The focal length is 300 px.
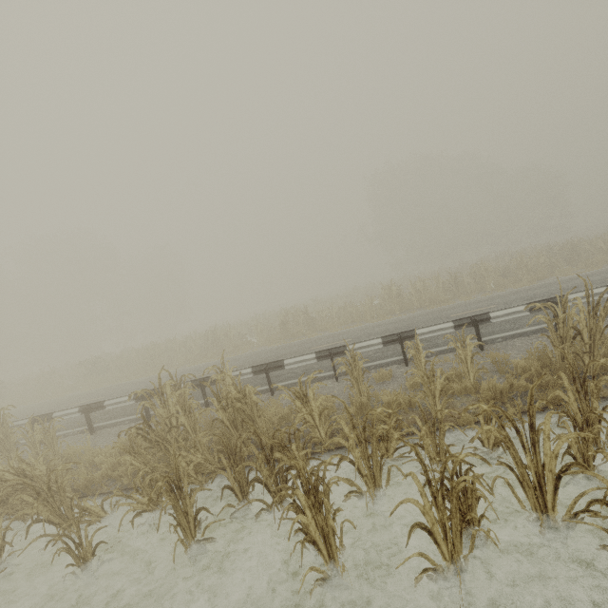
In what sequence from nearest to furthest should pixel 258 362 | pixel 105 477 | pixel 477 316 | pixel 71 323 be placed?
pixel 105 477 < pixel 477 316 < pixel 258 362 < pixel 71 323

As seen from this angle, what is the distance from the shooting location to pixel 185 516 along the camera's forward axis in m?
4.38

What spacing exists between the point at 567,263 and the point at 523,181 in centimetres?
3126

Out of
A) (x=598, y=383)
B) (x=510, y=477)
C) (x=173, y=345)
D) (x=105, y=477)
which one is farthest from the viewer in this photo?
(x=173, y=345)

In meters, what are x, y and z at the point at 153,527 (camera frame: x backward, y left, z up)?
(-5.39, 2.67, -3.97)

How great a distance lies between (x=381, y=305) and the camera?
20594 mm

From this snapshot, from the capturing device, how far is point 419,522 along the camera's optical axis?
3076mm

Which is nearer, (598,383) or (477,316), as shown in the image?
(598,383)

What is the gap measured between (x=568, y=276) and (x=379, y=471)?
1630 cm

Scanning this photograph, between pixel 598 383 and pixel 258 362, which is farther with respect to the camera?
pixel 258 362

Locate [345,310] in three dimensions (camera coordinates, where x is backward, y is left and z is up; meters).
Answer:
(-20.06, -2.73, -0.41)

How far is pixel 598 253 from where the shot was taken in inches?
731

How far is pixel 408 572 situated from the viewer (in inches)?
146

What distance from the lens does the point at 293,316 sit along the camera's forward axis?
66.1 feet

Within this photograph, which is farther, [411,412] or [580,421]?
[411,412]

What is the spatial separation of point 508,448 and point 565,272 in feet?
61.9

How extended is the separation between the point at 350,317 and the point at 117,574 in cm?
1640

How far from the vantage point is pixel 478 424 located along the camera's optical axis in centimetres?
540

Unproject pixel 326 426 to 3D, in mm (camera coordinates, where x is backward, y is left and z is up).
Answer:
(-5555, -408, -2231)

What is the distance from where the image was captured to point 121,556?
522 cm

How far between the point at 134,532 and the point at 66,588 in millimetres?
1055
